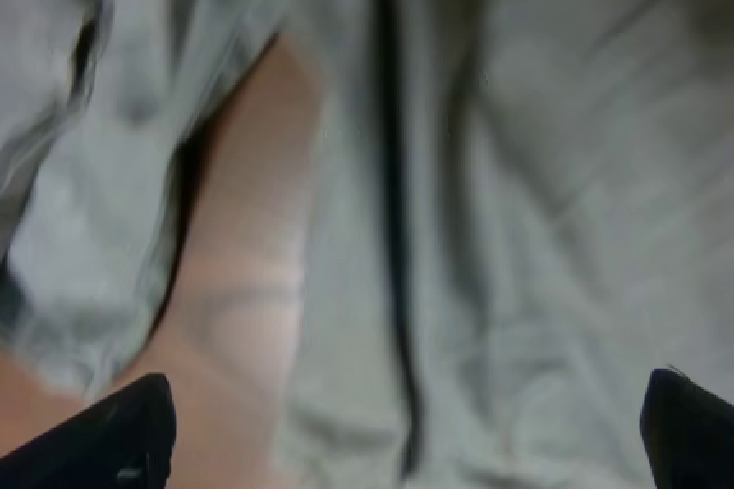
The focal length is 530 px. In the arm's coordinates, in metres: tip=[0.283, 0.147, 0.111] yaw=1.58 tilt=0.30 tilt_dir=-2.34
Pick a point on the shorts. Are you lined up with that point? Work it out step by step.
Shorts: at (623, 174)
Spot straight below the gripper: (470, 247)
Gap right in the image ≈ 0.054 m
Gap up in the image ≈ 0.030 m
Image right, in the arm's axes = (cos(yaw), sin(yaw)) = (cos(1.58), sin(1.58)) = (-0.009, 1.000)
Image up, in the arm's axes = (-sin(yaw), cos(yaw)) = (-1.000, -0.009)
Move = gap right * image right + gap up * image up = 0.054 * (-0.009, 1.000) + 0.030 * (-1.000, -0.009) = (-0.030, 0.054) m
Target = tip + move = (0.283, 0.147) + (-0.030, 0.054) = (0.253, 0.201) m
Length of the move = sqrt((-0.030)^2 + 0.054^2) = 0.062 m
Lined up (within 0.02 m)? 0.062 >= 0.02, so no
